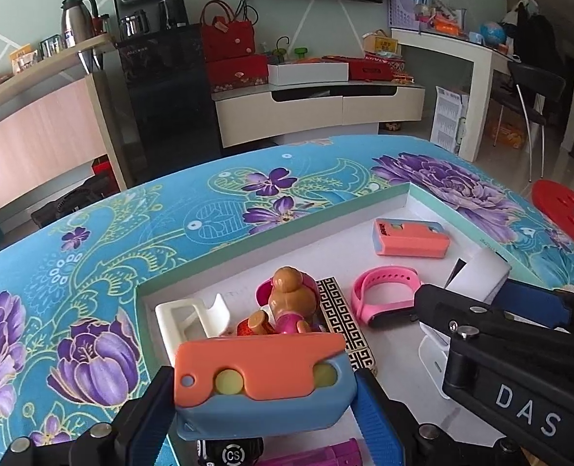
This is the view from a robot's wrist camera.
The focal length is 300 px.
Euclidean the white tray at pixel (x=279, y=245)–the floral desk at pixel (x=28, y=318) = 27 cm.
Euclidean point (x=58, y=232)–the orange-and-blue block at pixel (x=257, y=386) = 37 cm.
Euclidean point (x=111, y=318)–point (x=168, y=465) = 14 cm.
